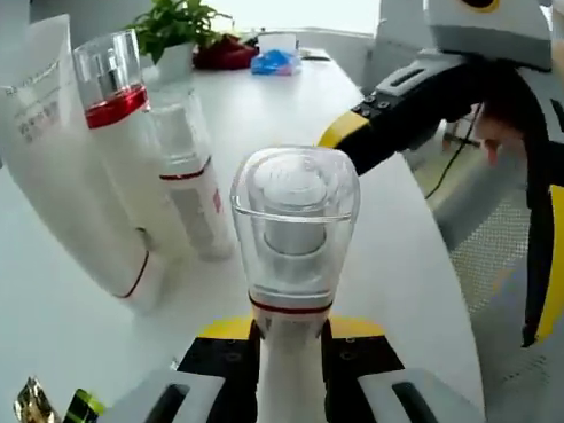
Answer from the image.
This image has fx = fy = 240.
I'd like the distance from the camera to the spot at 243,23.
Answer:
1.606 m
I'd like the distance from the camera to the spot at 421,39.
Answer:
1.447 m
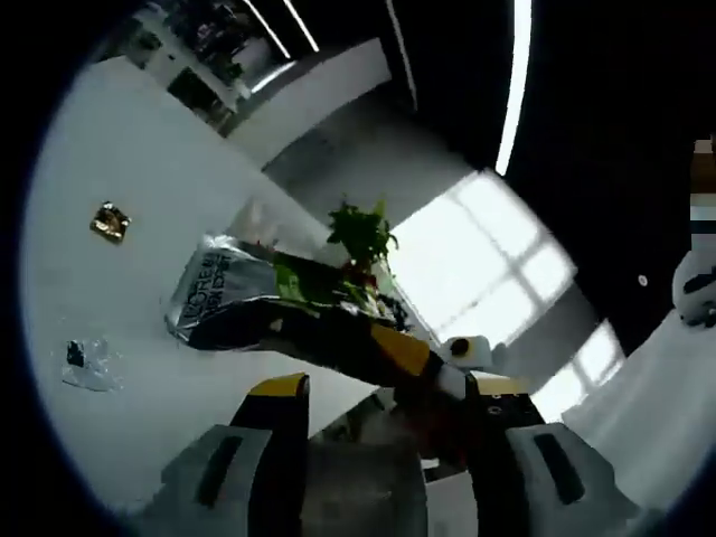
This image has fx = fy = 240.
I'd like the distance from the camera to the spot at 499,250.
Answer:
2.281 m
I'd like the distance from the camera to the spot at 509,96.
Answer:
1.303 m
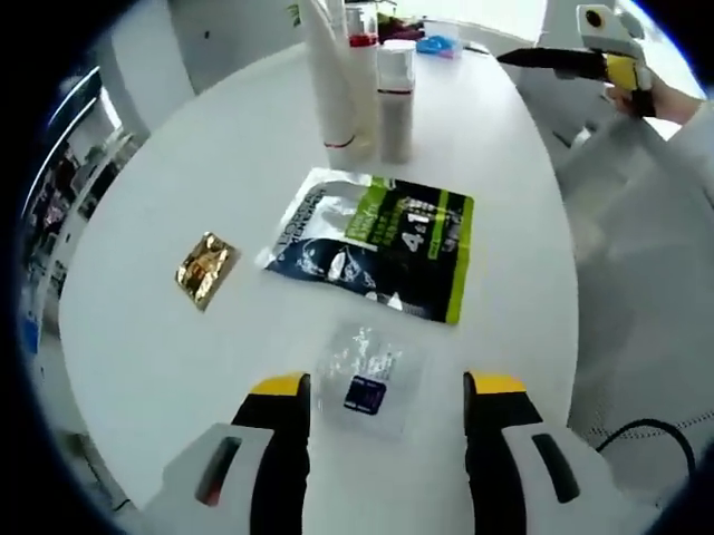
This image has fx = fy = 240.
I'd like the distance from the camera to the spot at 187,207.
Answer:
0.213 m
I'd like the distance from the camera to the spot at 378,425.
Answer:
0.125 m
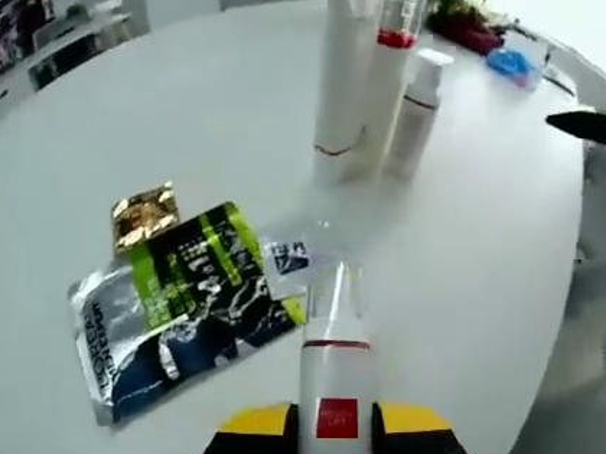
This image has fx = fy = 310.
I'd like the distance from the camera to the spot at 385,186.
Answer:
0.270 m
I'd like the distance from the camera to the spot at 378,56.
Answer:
0.203 m
